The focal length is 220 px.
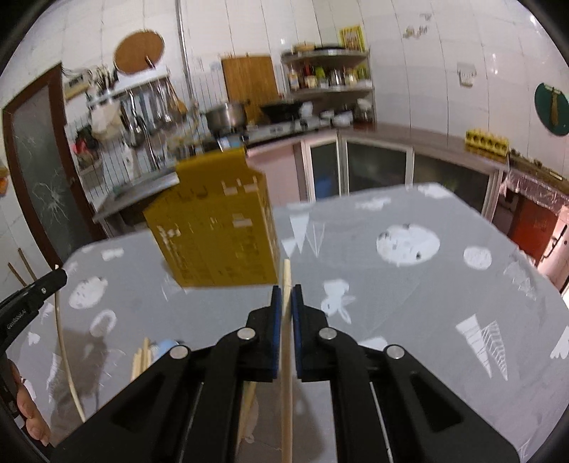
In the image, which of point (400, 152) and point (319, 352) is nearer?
point (319, 352)

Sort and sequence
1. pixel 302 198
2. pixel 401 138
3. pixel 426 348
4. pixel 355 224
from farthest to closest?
pixel 302 198, pixel 401 138, pixel 355 224, pixel 426 348

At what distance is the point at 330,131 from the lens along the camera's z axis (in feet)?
4.336

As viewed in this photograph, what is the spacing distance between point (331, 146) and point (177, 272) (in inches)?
53.26

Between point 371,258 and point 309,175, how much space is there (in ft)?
3.784

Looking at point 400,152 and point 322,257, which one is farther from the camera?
point 400,152

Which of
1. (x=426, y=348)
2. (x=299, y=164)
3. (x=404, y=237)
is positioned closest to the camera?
(x=426, y=348)

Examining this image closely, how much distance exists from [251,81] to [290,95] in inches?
15.30

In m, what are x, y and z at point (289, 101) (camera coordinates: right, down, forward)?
(0.028, -0.849, 1.231)

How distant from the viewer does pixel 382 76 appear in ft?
4.335

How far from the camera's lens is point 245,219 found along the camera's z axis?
0.779 ft

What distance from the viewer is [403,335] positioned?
0.189m

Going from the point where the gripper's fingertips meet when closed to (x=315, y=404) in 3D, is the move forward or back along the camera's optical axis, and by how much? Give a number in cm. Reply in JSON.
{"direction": "forward", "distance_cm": 2.0}

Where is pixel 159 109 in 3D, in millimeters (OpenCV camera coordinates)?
(-831, -822, 1100)

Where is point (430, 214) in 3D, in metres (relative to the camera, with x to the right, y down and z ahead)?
(0.281, -0.036, 0.357)

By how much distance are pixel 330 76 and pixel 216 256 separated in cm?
182.9

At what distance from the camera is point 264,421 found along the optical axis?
14.0cm

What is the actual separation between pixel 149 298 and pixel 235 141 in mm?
981

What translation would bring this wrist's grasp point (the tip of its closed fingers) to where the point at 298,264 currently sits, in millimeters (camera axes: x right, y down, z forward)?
(17, 7, 181)

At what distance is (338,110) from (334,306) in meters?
2.006

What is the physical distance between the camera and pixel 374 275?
26.7cm

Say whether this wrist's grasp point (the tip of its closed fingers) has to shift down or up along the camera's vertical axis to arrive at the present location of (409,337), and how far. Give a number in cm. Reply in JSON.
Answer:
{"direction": "down", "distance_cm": 7.2}

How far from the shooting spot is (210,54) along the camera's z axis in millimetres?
1137

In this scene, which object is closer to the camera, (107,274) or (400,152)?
(107,274)

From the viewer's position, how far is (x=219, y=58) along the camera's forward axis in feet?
3.908

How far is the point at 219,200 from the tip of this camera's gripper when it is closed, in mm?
139

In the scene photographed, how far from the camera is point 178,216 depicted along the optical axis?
23.5 cm
